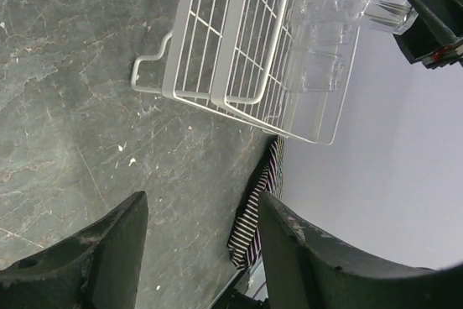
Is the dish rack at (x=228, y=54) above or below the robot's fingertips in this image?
The dish rack at (x=228, y=54) appears above the robot's fingertips in the image.
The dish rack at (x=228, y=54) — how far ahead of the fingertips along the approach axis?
Still 0.157 m.
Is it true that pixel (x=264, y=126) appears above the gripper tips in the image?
Yes.
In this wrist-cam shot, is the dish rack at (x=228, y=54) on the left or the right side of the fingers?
For the dish rack at (x=228, y=54), it's right.
